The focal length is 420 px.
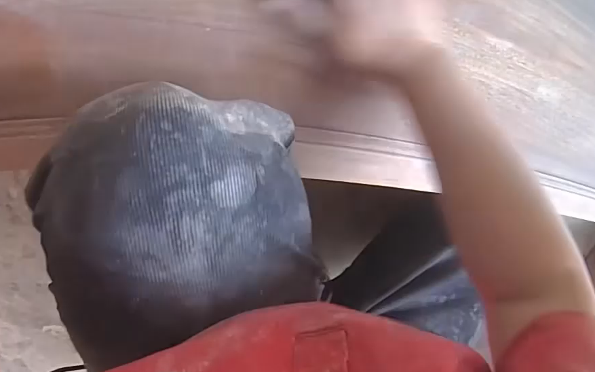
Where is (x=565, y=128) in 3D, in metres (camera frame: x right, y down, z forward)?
(0.320, -0.085, 0.423)

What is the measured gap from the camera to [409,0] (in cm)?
29.5

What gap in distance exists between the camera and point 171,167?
187 mm

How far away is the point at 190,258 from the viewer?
0.646ft

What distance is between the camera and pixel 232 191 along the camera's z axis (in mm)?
206

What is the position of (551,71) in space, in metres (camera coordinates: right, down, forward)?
(0.271, -0.135, 0.377)

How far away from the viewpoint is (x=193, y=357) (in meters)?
0.186

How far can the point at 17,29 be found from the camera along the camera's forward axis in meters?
0.263

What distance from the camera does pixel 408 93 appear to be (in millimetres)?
318

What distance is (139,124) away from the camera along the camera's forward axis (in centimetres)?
18.8

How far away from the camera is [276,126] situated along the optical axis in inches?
10.43

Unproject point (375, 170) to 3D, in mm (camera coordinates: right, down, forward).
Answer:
(75, -17, 401)
